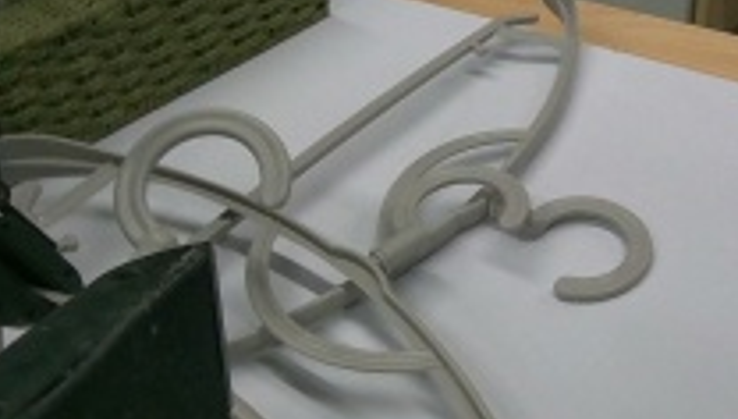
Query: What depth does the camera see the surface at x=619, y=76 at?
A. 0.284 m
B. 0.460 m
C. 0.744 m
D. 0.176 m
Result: B
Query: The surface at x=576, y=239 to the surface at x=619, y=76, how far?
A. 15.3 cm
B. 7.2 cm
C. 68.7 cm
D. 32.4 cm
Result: A
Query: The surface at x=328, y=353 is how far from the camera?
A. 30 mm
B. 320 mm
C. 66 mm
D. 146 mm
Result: B
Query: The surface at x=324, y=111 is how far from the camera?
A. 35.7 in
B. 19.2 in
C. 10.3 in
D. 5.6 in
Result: B
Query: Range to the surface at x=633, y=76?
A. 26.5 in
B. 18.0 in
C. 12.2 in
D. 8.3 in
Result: B
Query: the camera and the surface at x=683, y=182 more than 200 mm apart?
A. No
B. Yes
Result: B
